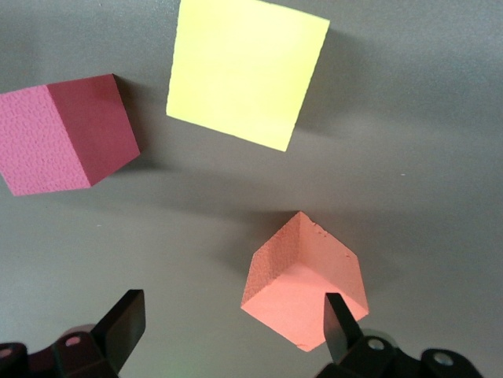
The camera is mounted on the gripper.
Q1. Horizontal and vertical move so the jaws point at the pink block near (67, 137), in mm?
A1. 94mm to the left / 92mm up.

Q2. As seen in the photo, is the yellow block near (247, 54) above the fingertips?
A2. Yes.

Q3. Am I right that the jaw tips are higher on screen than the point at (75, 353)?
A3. Yes.

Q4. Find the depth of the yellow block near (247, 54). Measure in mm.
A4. 134mm.

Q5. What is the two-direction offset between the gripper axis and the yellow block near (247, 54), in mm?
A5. 7mm to the right / 125mm up.

